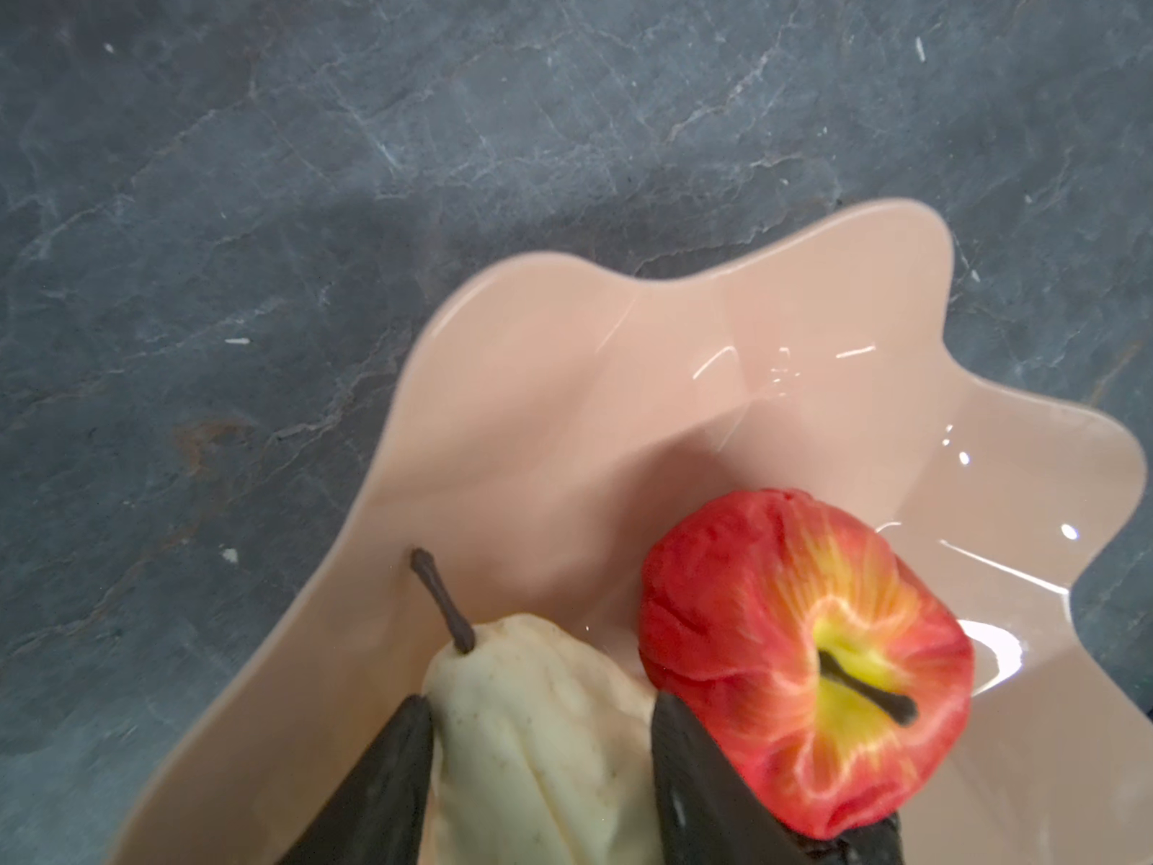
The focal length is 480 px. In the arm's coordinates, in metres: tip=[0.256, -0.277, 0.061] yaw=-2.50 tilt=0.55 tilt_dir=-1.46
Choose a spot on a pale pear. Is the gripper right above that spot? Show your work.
Pale pear: at (532, 734)
Spot straight below the gripper: (540, 719)
Error right in the image ≈ -0.006 m
Error up in the image ≈ 0.004 m
Image right, in the arm's axes = (cos(yaw), sin(yaw)) = (cos(-2.50), sin(-2.50)) = (-0.801, -0.598)
Image up, in the arm's axes = (-sin(yaw), cos(yaw)) = (0.598, -0.801)
Move = error right × image right + error up × image up = -0.006 × (-0.801, -0.598) + 0.004 × (0.598, -0.801) = (0.007, 0.000) m
Goal = tip + move = (0.256, -0.277) + (0.007, 0.000) = (0.263, -0.277) m
Length of the move = √(0.007² + 0.000²) = 0.007 m
Lined up (within 0.02 m)? 0.007 < 0.02, so yes
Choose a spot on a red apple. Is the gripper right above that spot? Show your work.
Red apple: at (793, 658)
Spot straight below the gripper: (540, 719)
Error right in the image ≈ 0.051 m
Error up in the image ≈ 0.008 m
Image right, in the arm's axes = (cos(yaw), sin(yaw)) = (cos(-2.50), sin(-2.50)) = (-0.801, -0.598)
Image up, in the arm's axes = (-sin(yaw), cos(yaw)) = (0.598, -0.801)
Move = error right × image right + error up × image up = 0.051 × (-0.801, -0.598) + 0.008 × (0.598, -0.801) = (-0.036, -0.037) m
Goal = tip + move = (0.256, -0.277) + (-0.036, -0.037) = (0.220, -0.314) m
Length of the move = √((-0.036)² + (-0.037)²) = 0.052 m
Lined up (within 0.02 m)? 0.052 ≥ 0.02, so no
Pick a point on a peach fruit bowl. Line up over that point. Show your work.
Peach fruit bowl: at (681, 314)
Spot straight below the gripper: (540, 719)
Error right in the image ≈ 0.035 m
Error up in the image ≈ 0.077 m
Image right, in the arm's axes = (cos(yaw), sin(yaw)) = (cos(-2.50), sin(-2.50)) = (-0.801, -0.598)
Image up, in the arm's axes = (-sin(yaw), cos(yaw)) = (0.598, -0.801)
Move = error right × image right + error up × image up = 0.035 × (-0.801, -0.598) + 0.077 × (0.598, -0.801) = (0.018, -0.083) m
Goal = tip + move = (0.256, -0.277) + (0.018, -0.083) = (0.274, -0.360) m
Length of the move = √(0.018² + (-0.083)²) = 0.085 m
Lined up to begin with (within 0.02 m)? 0.085 ≥ 0.02, so no
